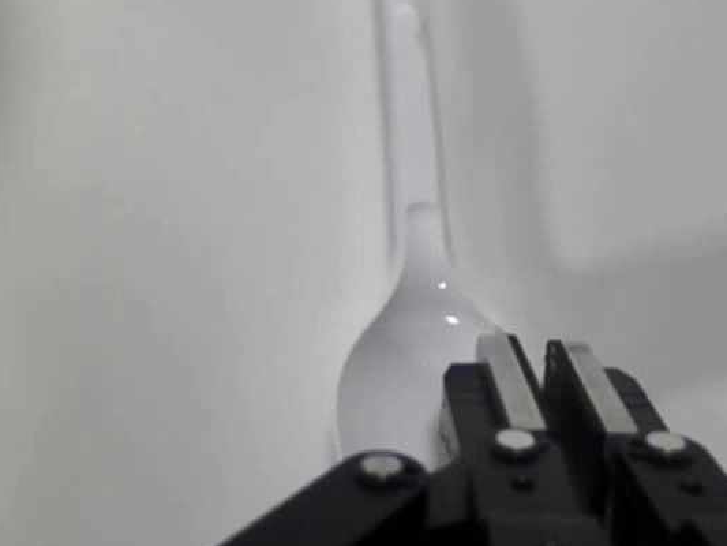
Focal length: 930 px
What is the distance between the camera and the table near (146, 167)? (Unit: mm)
About 182 mm.

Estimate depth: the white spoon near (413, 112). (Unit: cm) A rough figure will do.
About 17 cm.

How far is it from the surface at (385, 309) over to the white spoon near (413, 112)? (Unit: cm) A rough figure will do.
About 4 cm.

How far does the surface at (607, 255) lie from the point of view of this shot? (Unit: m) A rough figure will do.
About 0.17 m.

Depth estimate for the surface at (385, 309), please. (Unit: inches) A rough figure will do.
About 7 in.

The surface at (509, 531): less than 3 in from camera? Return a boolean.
False

